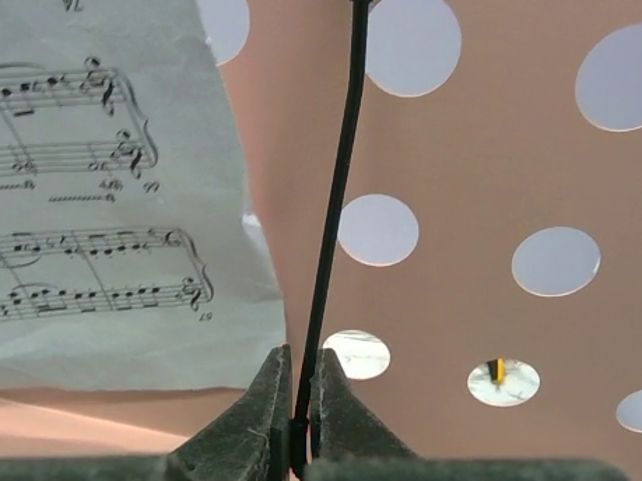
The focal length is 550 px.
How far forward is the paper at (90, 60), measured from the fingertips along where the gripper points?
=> roughly 0.04 m
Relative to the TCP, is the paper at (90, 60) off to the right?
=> no
